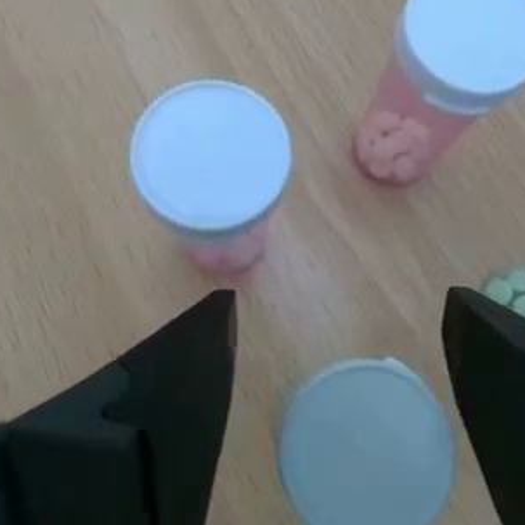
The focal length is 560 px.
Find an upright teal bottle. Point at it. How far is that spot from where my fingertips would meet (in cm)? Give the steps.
Where the fingertips would meet: pixel (345, 313), depth ~ 10.9 cm
Upright teal bottle: pixel (364, 432), depth ~ 8.2 cm
Ahead = object depth - fingertip depth = 8.2 - 10.9 = -2.7 cm
Right of the fingertips ~ 0.0 cm
Down from the fingertips ~ 1.3 cm
Distance = sqrt(ahead**2 + right**2 + down**2) = sqrt((-2.7)**2 + 0.0**2 + 1.3**2) = 3.0 cm
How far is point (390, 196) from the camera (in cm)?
15.6
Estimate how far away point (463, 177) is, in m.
0.159
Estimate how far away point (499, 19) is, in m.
0.101
